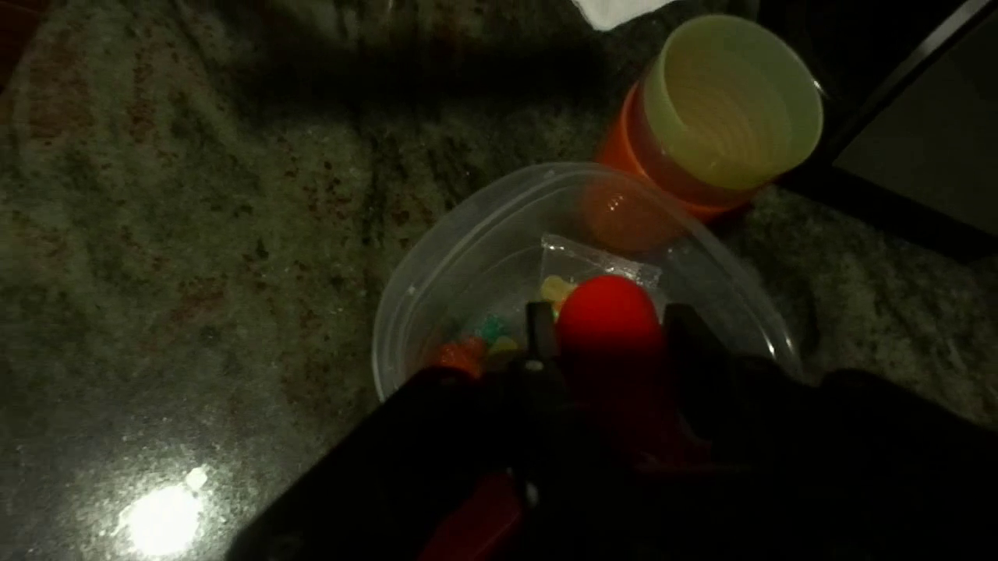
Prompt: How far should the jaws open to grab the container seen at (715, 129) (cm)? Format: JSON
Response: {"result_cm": 7.3}

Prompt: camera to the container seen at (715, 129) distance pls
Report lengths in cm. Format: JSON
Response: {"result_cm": 24.5}

